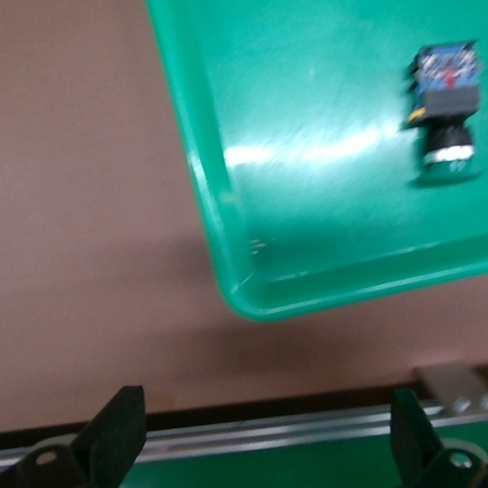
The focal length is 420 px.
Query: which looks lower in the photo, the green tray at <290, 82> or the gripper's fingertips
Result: The gripper's fingertips
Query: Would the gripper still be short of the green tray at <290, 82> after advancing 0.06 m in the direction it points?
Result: Yes
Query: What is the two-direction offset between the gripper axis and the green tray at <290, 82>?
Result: Right 0.006 m and up 0.153 m
